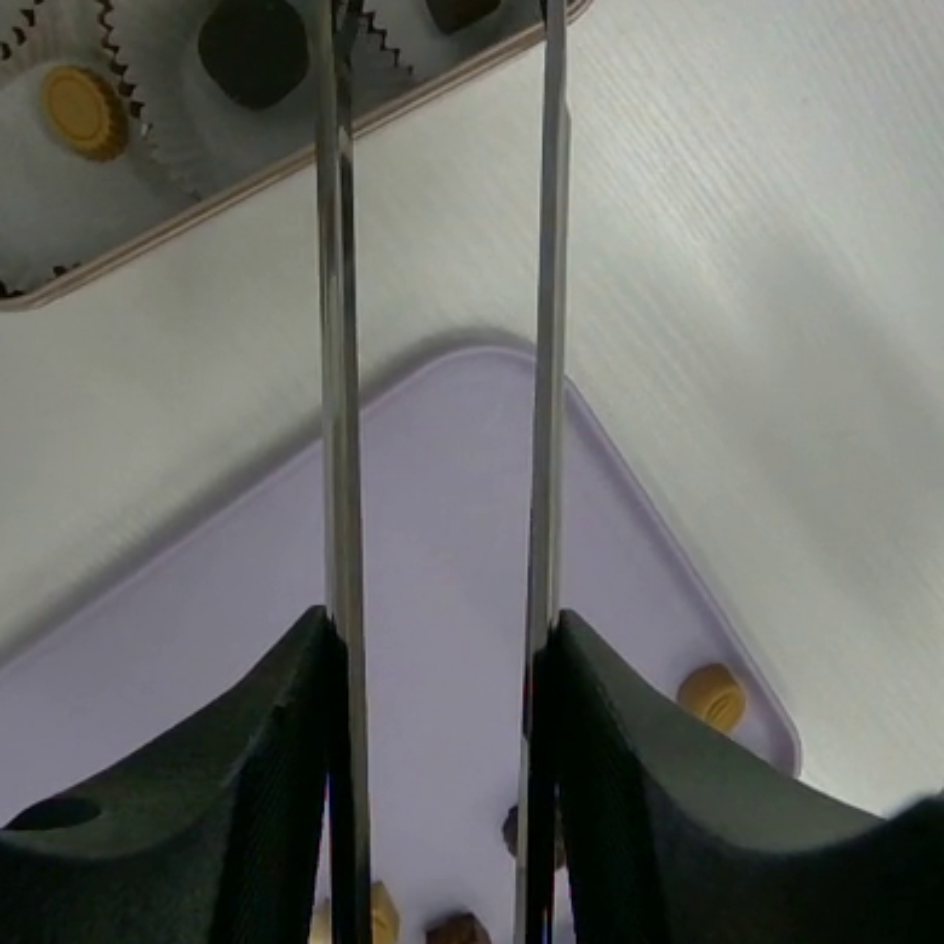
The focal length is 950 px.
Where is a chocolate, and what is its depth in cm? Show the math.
Location: (252, 42)
Opposite edges: (218, 84), (293, 8)
Apparent size = √((293 - 218)² + (84 - 8)²) = 107 px
Actual size ≈ 2.8 cm
Depth = focal length · actual size / apparent size = 950 · 2.8 / 107 = 24.9 cm
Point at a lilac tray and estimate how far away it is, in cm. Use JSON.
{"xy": [177, 630], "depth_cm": 31.4}
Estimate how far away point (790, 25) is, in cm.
28.1
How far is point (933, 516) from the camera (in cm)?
34.0
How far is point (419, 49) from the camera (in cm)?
26.2
